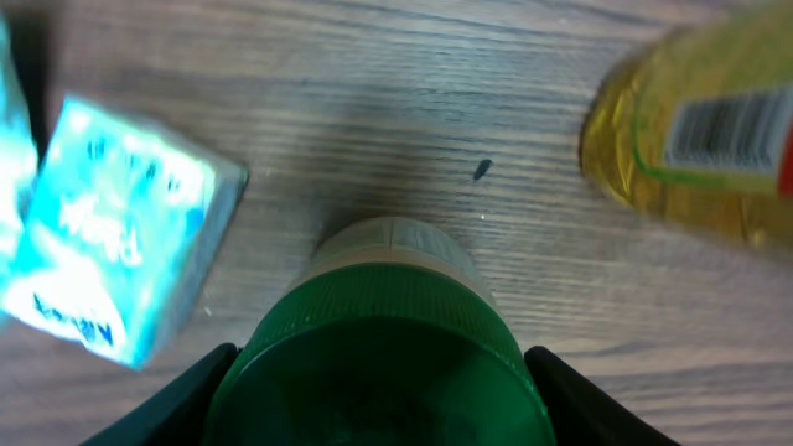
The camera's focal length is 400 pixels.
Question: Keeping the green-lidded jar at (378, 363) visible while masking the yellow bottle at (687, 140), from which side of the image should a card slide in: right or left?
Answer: right

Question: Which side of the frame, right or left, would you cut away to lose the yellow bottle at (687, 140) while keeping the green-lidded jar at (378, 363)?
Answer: right

